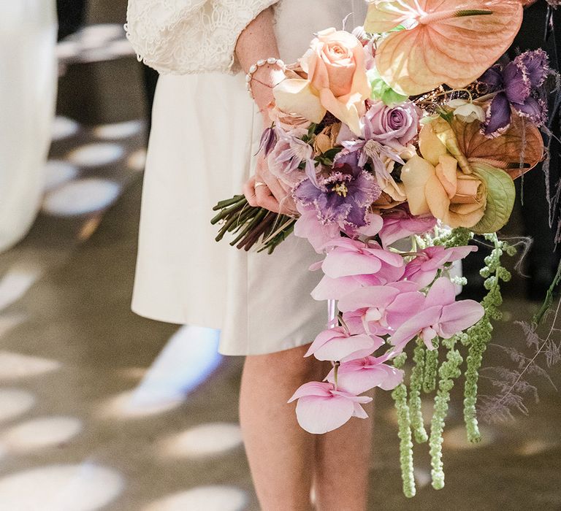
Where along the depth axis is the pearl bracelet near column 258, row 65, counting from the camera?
1.96 m

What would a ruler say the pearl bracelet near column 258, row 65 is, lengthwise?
0.06 m

